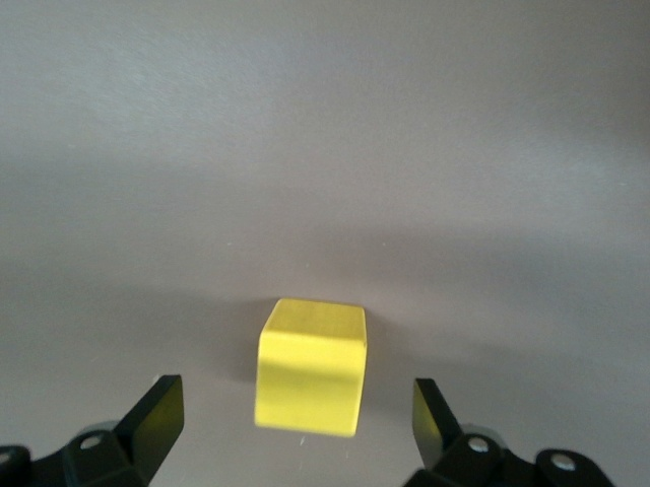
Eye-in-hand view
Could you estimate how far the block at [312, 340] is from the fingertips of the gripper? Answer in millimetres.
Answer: Approx. 23 mm
